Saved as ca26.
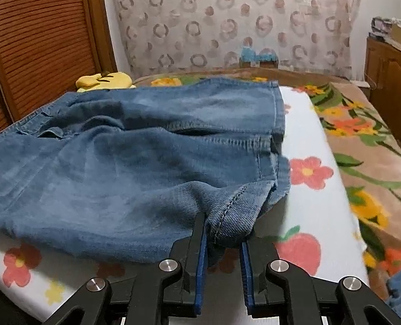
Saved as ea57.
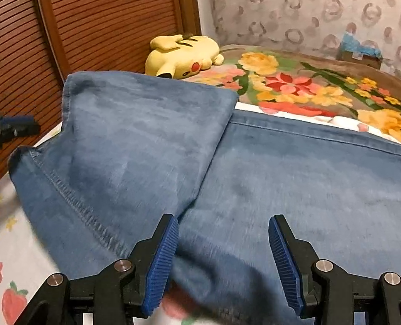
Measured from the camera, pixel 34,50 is 0.56 m away.
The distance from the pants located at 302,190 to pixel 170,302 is 0.14 m.
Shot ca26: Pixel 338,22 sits 1.44 m from the camera.
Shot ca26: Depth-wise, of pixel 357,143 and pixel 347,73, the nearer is pixel 357,143.
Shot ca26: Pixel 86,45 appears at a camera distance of 1.15 m.
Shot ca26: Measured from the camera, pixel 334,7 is 1.39 m away.
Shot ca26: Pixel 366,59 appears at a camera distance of 1.56 m.
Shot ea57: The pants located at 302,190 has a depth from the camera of 0.20 m.
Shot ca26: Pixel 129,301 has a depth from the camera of 0.06 m.
